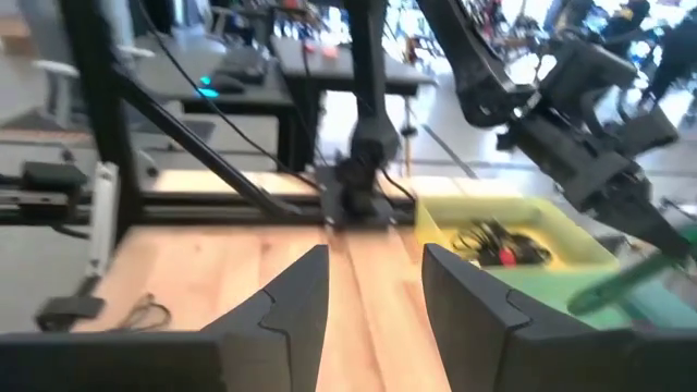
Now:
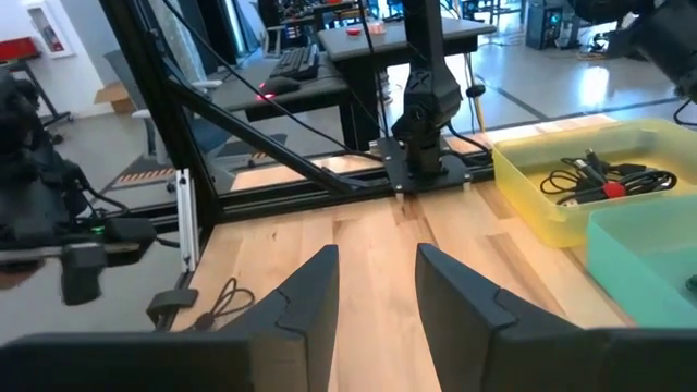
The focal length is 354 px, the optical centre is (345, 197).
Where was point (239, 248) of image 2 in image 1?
[157, 257]
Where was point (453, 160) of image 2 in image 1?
[383, 204]
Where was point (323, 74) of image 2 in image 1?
[271, 84]
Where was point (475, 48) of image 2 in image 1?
[413, 93]
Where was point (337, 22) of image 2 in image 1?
[287, 22]
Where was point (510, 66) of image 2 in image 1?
[438, 107]
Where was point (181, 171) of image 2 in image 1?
[102, 162]
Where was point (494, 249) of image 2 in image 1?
[408, 296]
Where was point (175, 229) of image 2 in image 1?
[87, 223]
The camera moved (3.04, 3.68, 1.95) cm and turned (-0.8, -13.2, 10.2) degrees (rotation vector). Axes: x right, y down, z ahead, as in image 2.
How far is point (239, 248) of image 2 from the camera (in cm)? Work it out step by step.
In image 1: (157, 257)
Lens distortion: small
Corrected for the turn = (157, 257) rotated by (0.8, 13.2, -10.2) degrees = (263, 270)
Disparity in x = 263 - 239 = 24 px
Pixels from centre = 263 - 345 = -82 px
Depth = (focal length * move right - pixels from centre * move ahead) / disparity = (354 * 3.04 - (-82) * 1.95) / 24 = (1076.16 - (-159.9)) / 24 = 1236.06 / 24 = 51.5 cm
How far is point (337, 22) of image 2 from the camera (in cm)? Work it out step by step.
In image 1: (287, 22)
Lens distortion: small
Corrected for the turn = (287, 22) rotated by (0.8, 13.2, -10.2) degrees = (339, 25)
Disparity in y = 25 - 22 = 3 px, too small to triangulate
Depth ~ 334.7 cm
